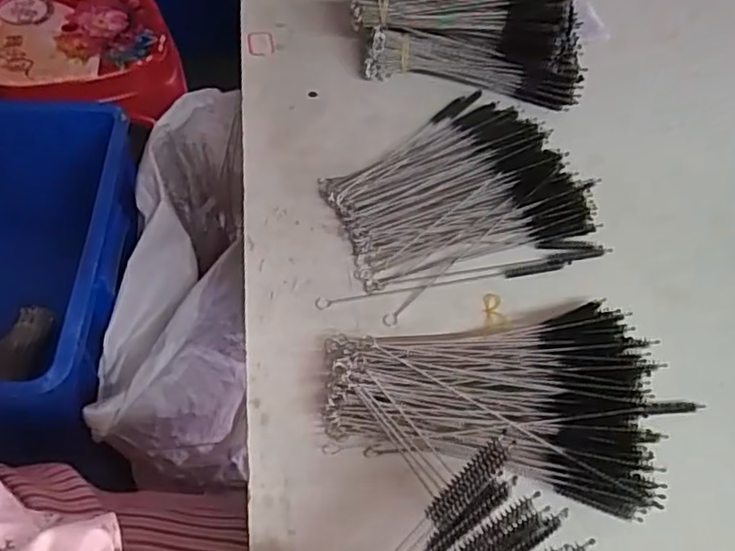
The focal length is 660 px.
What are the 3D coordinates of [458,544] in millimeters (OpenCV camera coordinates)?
(42, 124, 303)

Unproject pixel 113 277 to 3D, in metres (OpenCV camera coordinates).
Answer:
(-0.292, 0.003, 0.752)

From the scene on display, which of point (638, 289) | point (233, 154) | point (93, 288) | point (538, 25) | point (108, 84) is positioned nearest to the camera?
point (638, 289)

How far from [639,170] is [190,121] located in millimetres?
563

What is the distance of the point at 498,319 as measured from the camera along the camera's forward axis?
475 mm

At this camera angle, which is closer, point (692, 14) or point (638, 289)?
point (638, 289)

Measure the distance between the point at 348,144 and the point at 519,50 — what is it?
174 mm

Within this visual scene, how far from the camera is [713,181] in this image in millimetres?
581

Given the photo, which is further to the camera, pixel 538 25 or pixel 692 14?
pixel 692 14

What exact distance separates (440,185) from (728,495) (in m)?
0.296

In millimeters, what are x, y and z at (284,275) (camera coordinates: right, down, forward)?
(-62, 0, 490)

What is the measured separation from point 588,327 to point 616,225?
125 mm

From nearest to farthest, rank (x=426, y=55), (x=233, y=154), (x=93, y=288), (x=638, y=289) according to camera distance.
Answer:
(x=638, y=289)
(x=426, y=55)
(x=93, y=288)
(x=233, y=154)

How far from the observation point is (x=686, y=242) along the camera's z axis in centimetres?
54.3

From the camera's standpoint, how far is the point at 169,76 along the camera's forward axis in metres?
1.016

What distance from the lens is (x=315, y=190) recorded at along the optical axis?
54.6 cm

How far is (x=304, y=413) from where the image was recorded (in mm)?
424

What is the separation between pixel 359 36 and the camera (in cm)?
65.9

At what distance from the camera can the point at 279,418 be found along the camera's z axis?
16.56 inches

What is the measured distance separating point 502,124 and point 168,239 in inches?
16.13

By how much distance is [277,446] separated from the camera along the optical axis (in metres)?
0.409

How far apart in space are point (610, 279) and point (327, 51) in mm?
356

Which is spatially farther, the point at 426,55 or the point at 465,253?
the point at 426,55
